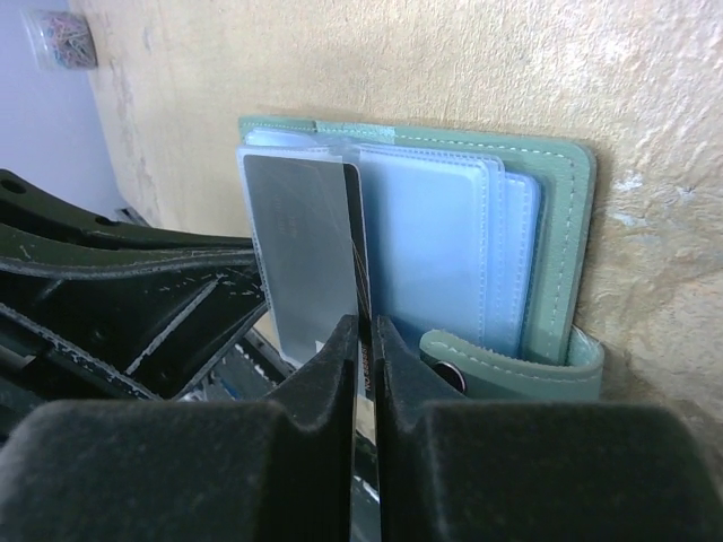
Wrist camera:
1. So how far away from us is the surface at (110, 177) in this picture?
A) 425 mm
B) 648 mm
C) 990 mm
B) 648 mm
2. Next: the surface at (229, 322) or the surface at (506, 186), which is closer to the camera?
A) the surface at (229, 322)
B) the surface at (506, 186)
B) the surface at (506, 186)
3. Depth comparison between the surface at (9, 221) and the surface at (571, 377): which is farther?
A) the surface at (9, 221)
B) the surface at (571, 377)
A) the surface at (9, 221)
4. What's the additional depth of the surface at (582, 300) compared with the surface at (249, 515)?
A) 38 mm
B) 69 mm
B) 69 mm
